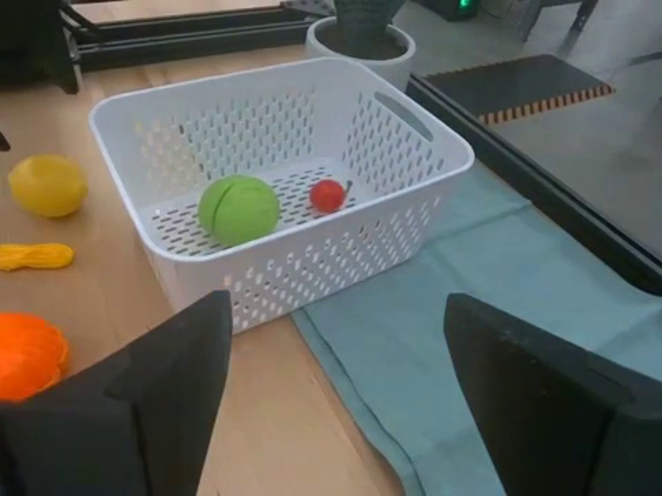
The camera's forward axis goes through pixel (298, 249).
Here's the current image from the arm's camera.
- Give the vector from the gripper fingertips to the green ball in mm, in the camera frame with x right, y down, z forward.
= -48, -44, 174
- Express the location of the lemon relative to the camera as a 3D vector in mm, with the axes being x right, y down, z forward.
= -165, -42, 295
